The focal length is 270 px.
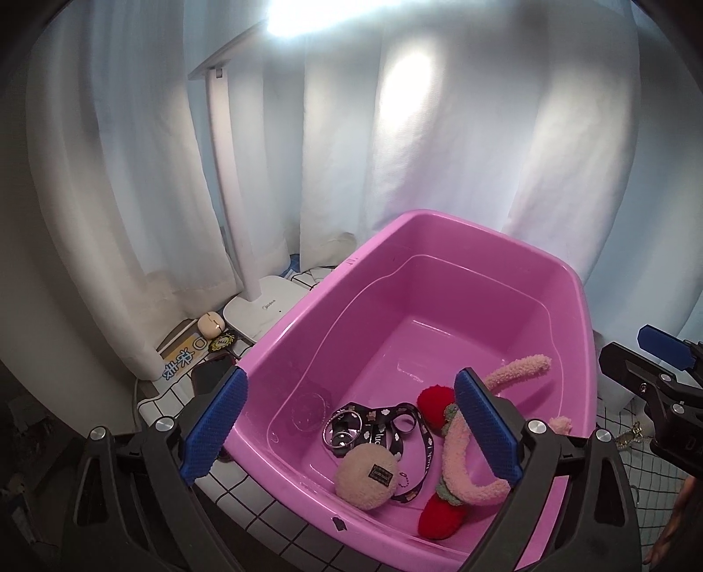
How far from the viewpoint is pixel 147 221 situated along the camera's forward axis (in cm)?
30.7

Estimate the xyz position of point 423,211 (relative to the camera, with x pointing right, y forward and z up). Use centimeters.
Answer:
(9.8, 34.4, 11.1)

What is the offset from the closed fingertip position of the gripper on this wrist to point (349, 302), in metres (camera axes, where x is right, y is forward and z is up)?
(-0.002, 0.135, 0.026)

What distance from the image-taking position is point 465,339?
0.409 m

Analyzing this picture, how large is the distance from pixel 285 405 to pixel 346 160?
0.358m

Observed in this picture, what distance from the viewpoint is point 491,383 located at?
0.260 metres

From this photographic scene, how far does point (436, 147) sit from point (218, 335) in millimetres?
437

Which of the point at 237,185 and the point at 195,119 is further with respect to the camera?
the point at 237,185

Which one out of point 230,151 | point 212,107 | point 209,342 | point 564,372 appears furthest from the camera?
point 209,342

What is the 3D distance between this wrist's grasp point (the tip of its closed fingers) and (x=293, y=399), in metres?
0.123

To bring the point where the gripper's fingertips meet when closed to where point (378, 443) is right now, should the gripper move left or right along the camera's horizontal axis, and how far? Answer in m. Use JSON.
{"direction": "right", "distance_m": 0.033}

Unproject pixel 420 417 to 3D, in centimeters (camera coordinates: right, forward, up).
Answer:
(8.8, 30.7, -15.7)

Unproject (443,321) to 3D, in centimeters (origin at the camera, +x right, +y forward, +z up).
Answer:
(15.1, 41.9, -4.6)

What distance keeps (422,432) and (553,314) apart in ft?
0.749

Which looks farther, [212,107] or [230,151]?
[230,151]

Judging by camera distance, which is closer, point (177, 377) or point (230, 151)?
point (230, 151)

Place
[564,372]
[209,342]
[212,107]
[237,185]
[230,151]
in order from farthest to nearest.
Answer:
[209,342] → [237,185] → [230,151] → [212,107] → [564,372]

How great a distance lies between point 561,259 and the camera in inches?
10.70

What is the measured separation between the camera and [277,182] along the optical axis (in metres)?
0.438

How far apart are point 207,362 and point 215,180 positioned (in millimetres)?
276

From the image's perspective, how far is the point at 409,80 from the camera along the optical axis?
0.219 m

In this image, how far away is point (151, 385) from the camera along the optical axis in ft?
1.101

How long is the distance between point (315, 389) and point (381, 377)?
133 mm

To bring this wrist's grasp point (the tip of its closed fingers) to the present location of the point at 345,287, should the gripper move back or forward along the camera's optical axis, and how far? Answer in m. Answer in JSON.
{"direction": "forward", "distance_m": 0.120}

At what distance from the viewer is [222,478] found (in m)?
0.242

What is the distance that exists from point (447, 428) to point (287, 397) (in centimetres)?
19.0

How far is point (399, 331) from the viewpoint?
42.6 cm
